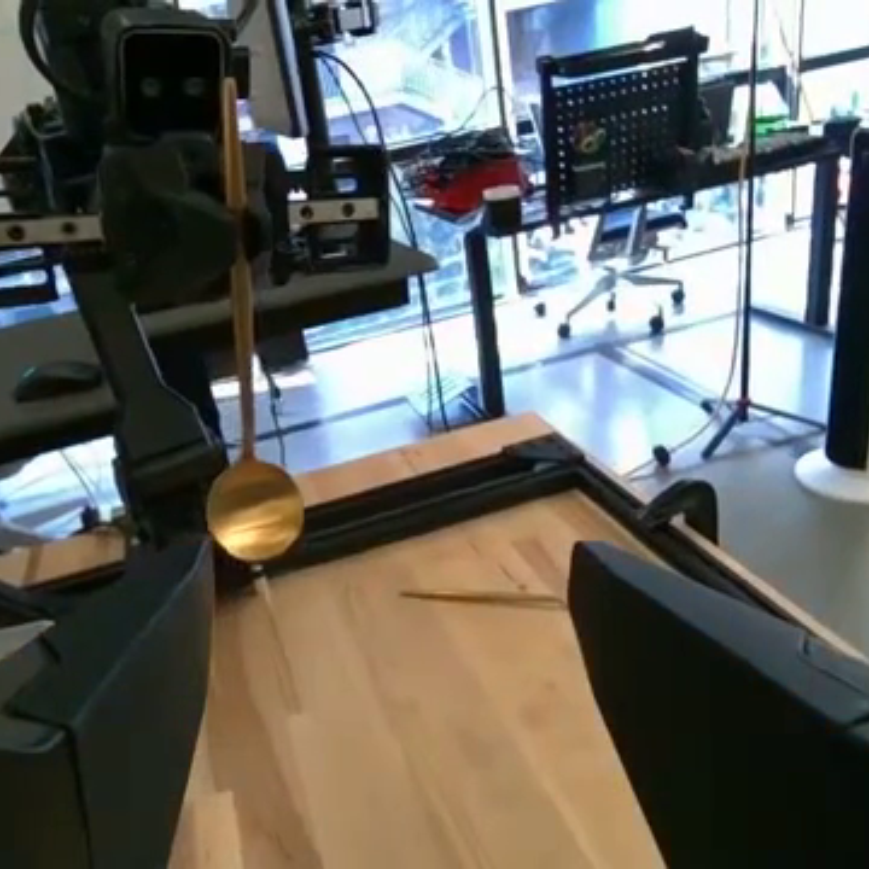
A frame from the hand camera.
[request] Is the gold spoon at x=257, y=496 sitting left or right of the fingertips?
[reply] Left
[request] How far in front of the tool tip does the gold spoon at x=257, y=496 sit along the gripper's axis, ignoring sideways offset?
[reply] 18.3cm
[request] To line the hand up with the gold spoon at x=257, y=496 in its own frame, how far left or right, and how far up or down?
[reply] 4.3cm left / 7.5cm down
